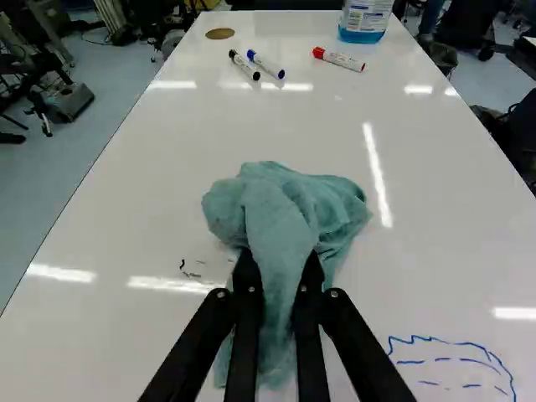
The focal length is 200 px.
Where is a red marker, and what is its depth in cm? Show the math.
Location: (339, 59)
Endpoints: (312, 50), (365, 67)
Apparent size = sqrt((365 - 312)**2 + (67 - 50)**2) = 56 px
Physical size ~ 12.2 cm
Depth = focal length * physical size / apparent size = 200 * 12.2 / 56 = 43.6 cm
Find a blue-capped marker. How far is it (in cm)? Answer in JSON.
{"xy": [274, 70], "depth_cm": 39.6}
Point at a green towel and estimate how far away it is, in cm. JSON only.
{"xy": [281, 213], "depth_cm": 14.9}
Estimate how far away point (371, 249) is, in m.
0.211
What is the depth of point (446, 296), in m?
0.186
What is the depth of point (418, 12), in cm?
276.0
